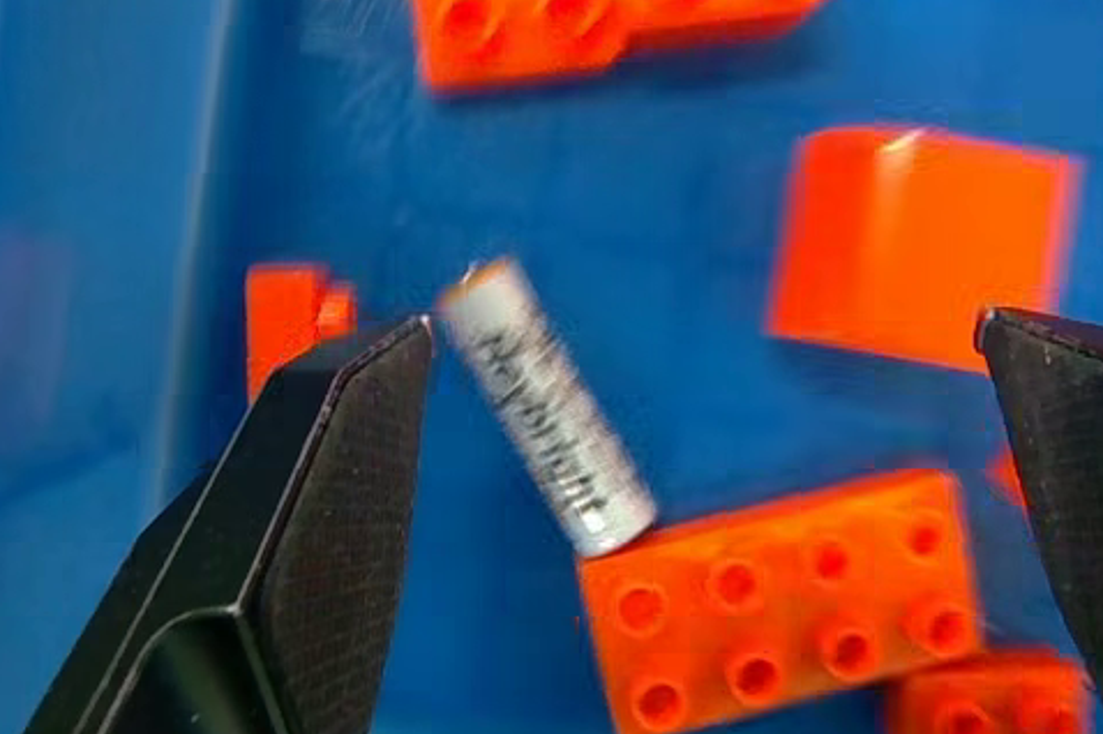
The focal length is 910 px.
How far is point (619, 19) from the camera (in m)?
0.13
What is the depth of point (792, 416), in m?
0.14
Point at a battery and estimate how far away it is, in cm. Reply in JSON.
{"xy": [591, 485], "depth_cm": 12.8}
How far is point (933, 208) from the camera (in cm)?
11.9
